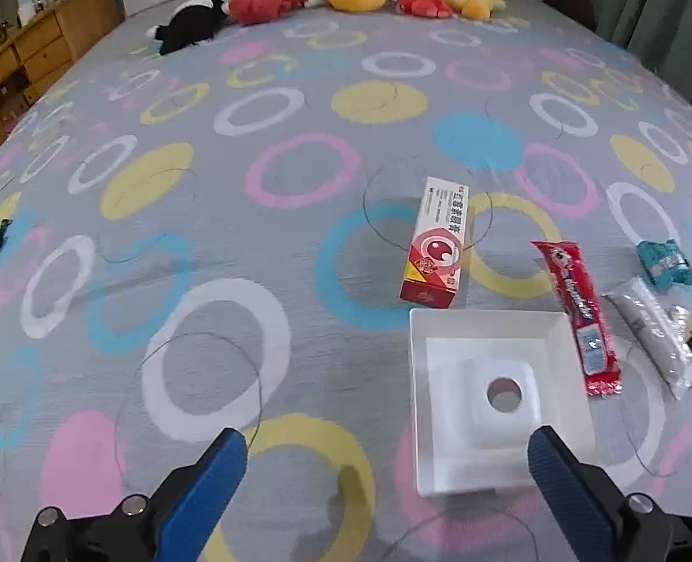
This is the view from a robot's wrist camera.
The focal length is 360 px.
<question>Please estimate how far the red-and-white carton at pixel (x=440, y=249) lies from the white tray at pixel (x=498, y=399). In metres, please. Just the number.</question>
<answer>0.099</answer>
<question>What's the distance from my viewpoint to the red-and-white carton at pixel (x=440, y=249)? In metres, please. Just the number.</question>
<answer>0.218</answer>
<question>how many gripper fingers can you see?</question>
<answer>two</answer>
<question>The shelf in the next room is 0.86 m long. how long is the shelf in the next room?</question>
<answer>0.86 m</answer>
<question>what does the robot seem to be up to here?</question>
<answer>likely picking or sorting small items</answer>
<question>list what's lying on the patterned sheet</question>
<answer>white square tray, small carton, red packet, silver packet, teal packet, plush toys</answer>
<question>Is the white tray at pixel (x=498, y=399) nearer to the point the photo was taken from than the bed at pixel (x=102, y=301)?</question>
<answer>yes</answer>
<question>How far off is the spot at pixel (x=418, y=237) from whoever took this picture? In metres, please. Just the number.</question>
<answer>0.223</answer>
